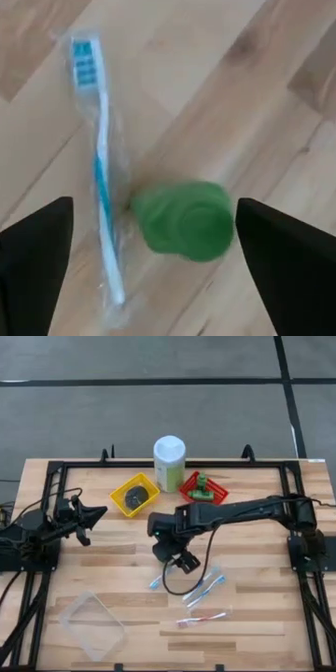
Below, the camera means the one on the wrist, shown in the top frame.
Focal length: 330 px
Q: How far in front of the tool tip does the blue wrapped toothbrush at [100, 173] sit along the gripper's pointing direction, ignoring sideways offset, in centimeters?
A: 8.6 cm in the pointing direction.
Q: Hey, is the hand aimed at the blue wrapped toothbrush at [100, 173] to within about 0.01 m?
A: Nope
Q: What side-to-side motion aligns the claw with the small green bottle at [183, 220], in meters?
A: For the small green bottle at [183, 220]: 0.010 m to the right.
